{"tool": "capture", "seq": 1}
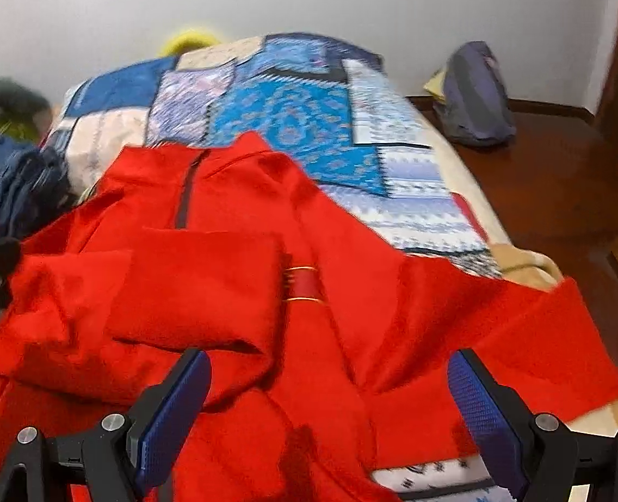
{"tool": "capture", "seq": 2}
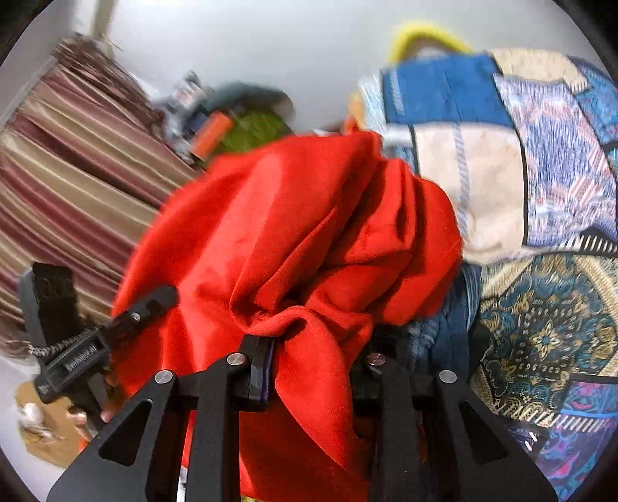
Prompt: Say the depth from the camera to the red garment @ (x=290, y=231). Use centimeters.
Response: The camera is 8.8cm from the red garment @ (x=290, y=231).

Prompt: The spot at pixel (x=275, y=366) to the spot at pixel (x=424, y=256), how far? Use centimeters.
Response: It's about 8.2cm.

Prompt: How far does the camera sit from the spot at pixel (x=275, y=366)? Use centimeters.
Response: Its depth is about 8.1cm.

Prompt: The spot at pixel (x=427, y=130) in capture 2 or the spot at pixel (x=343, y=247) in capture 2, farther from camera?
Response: Looks like the spot at pixel (x=427, y=130) in capture 2.

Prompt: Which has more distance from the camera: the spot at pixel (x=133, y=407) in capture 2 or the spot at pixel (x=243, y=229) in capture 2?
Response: The spot at pixel (x=243, y=229) in capture 2 is the farther one.

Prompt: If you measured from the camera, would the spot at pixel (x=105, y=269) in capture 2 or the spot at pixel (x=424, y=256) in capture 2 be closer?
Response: The spot at pixel (x=424, y=256) in capture 2, I think.

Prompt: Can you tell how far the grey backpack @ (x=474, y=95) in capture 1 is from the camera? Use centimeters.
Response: Roughly 112.7cm from the viewpoint.

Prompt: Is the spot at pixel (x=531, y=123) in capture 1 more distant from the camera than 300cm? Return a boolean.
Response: False

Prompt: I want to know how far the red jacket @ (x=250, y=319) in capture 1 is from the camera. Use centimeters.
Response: Close to 22.1cm.

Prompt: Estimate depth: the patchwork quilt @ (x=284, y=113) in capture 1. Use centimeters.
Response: Depth: 47.7cm.

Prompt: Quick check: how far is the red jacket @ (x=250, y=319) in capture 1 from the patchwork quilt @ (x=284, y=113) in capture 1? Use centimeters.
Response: Just about 36.4cm.

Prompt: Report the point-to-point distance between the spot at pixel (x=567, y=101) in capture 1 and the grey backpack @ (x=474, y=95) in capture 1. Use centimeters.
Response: They're about 81.9cm apart.

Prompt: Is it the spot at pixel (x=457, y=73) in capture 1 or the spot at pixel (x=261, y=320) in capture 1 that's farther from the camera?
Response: That's the spot at pixel (x=457, y=73) in capture 1.

